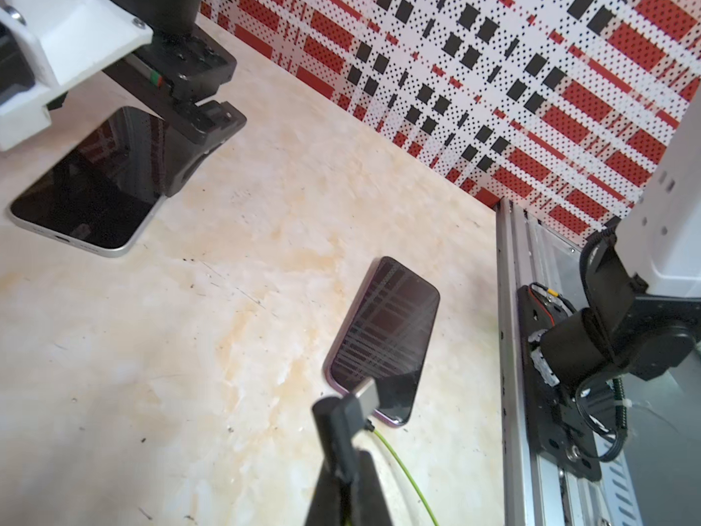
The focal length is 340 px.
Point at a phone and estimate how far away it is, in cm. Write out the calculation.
Position in the image: (381, 345)
Edge pixels: (345, 320), (425, 357)
Apparent span = sqrt((425 - 345)^2 + (357 - 320)^2) = 88 px
Actual span: about 7.5 cm
Distance = focal length * actual span / apparent span = 340 * 7.5 / 88 = 29.0 cm
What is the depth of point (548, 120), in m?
0.489
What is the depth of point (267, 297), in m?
0.263
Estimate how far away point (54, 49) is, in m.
0.149
